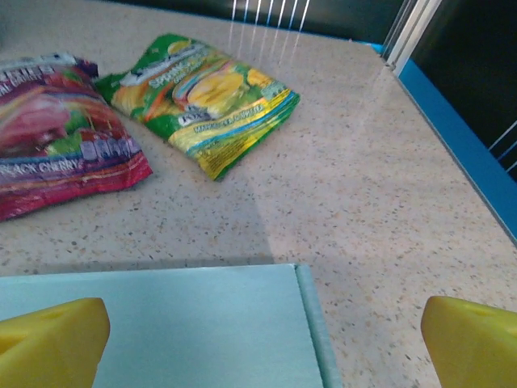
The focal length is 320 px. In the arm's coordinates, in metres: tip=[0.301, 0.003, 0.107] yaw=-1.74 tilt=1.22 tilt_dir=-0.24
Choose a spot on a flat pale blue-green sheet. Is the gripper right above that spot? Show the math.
Flat pale blue-green sheet: at (178, 323)
Going straight down, the gripper lands at: (239, 365)
Error right in the image ≈ -0.028 m
Error up in the image ≈ 0.015 m
Image right, in the arm's axes = (cos(yaw), sin(yaw)) = (cos(-1.74), sin(-1.74)) = (-0.168, -0.986)
Image up, in the arm's axes = (-sin(yaw), cos(yaw)) = (0.986, -0.168)
Move = error right * image right + error up * image up = -0.028 * (-0.168, -0.986) + 0.015 * (0.986, -0.168) = (0.019, 0.025) m
Target = tip + move = (0.301, 0.003) + (0.019, 0.025) = (0.320, 0.028) m
Distance to move = sqrt(0.019^2 + 0.025^2) = 0.031 m
Lined up (within 0.02 m)? 0.031 >= 0.02, so no
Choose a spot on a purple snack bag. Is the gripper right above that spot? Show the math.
Purple snack bag: at (56, 129)
Going straight down, the gripper lands at: (239, 365)
Error right in the image ≈ -0.122 m
Error up in the image ≈ 0.127 m
Image right, in the arm's axes = (cos(yaw), sin(yaw)) = (cos(-1.74), sin(-1.74)) = (-0.168, -0.986)
Image up, in the arm's axes = (-sin(yaw), cos(yaw)) = (0.986, -0.168)
Move = error right * image right + error up * image up = -0.122 * (-0.168, -0.986) + 0.127 * (0.986, -0.168) = (0.146, 0.099) m
Target = tip + move = (0.301, 0.003) + (0.146, 0.099) = (0.447, 0.102) m
Distance to move = sqrt(0.146^2 + 0.099^2) = 0.176 m
Lined up (within 0.02 m)? 0.176 >= 0.02, so no
